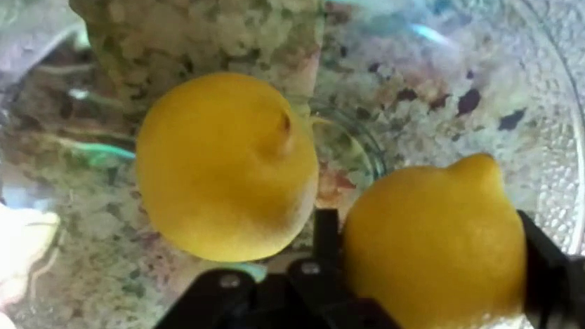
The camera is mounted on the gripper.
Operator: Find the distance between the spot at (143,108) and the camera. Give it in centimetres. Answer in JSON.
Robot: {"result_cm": 21}
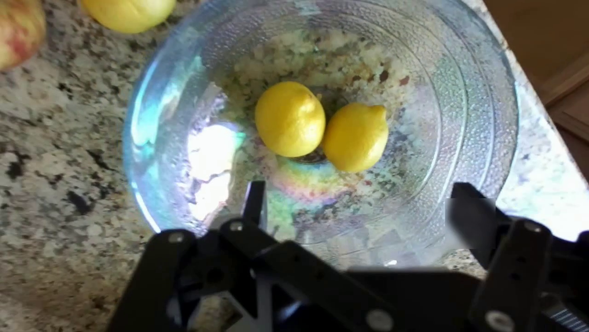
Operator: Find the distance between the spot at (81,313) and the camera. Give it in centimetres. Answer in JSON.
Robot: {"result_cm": 47}
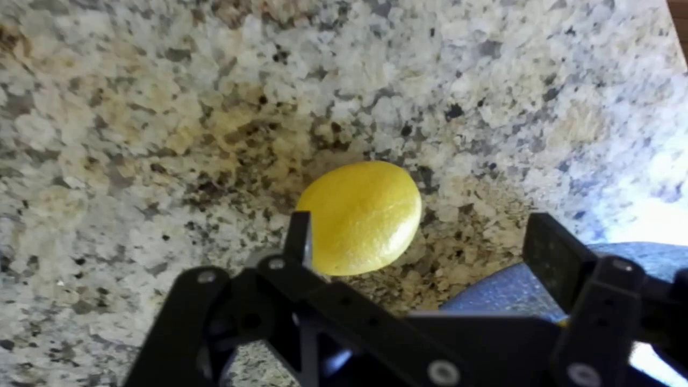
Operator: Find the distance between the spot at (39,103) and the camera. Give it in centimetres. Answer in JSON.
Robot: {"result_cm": 18}
